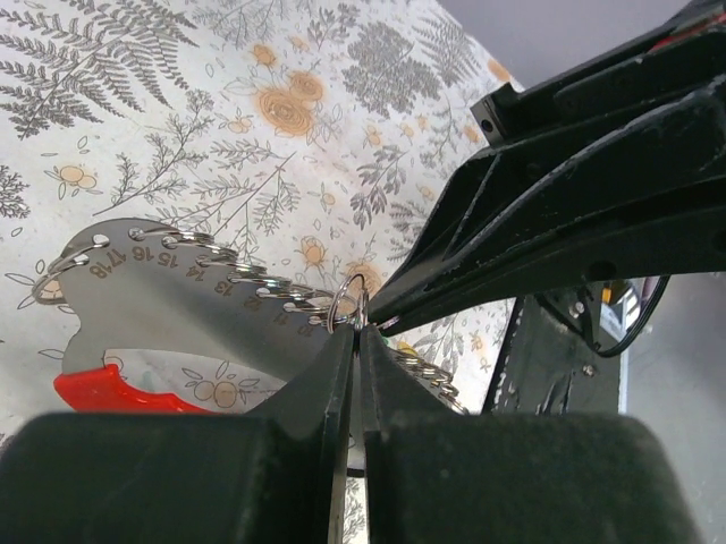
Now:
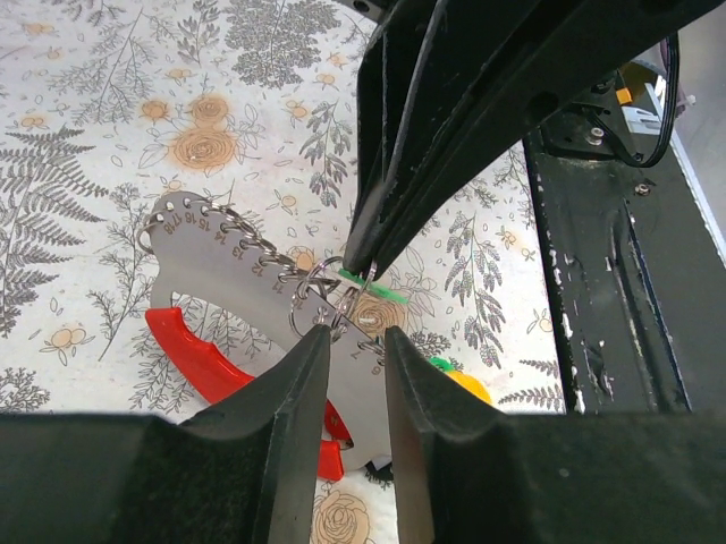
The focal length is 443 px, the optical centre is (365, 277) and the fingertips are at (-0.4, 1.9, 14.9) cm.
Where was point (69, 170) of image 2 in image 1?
[166, 48]
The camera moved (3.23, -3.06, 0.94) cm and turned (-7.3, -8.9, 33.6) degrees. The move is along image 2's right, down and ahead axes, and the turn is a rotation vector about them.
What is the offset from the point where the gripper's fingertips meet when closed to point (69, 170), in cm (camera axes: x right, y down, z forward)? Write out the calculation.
Match in image 1: (166, 48)
Lens distortion: small
Corrected for the turn = (166, 48) rotated by (7.3, 8.9, -33.6) degrees = (127, 126)
Shift in x = 127 − 69 = 58 px
Pixels from centre = 127 − 365 = -238 px
Depth = (focal length × move right − pixels from centre × move ahead) ÷ shift = (443 × 3.23 − (-238) × 0.94) ÷ 58 = (1430.89 − (-223.72)) ÷ 58 = 1654.61 ÷ 58 = 28.5 cm
Right of the camera ≈ -19.4 cm
Down from the camera ≈ -7.0 cm
From the fingertips = (right, down, depth) − fingertips = (-19.4, -7.0, 28.5) − (-0.4, 1.9, 14.9) = (-19.0, -8.9, 13.6) cm
Would the fingertips close on that exact spot? no
